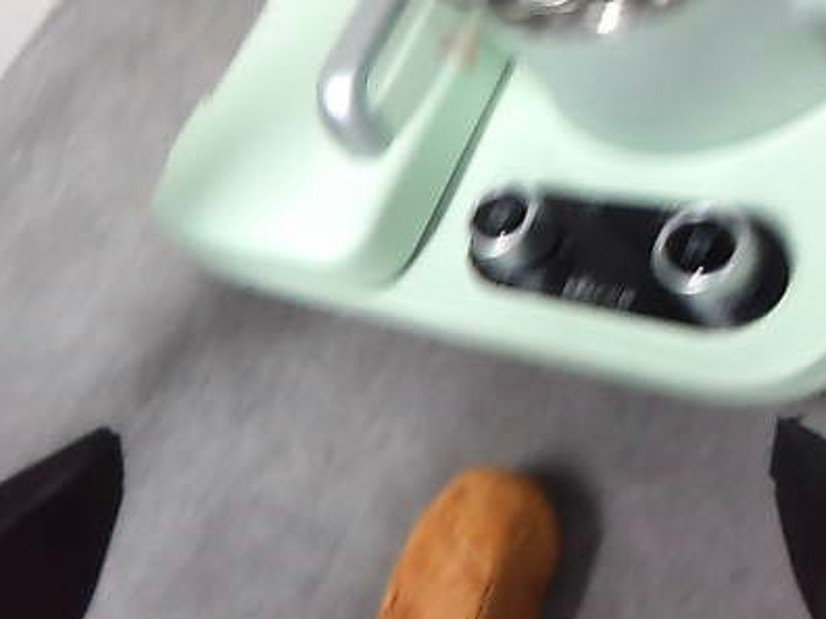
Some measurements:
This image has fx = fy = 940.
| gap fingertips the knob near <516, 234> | 244 mm |
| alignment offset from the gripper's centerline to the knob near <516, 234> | right 27 mm, then down 61 mm |
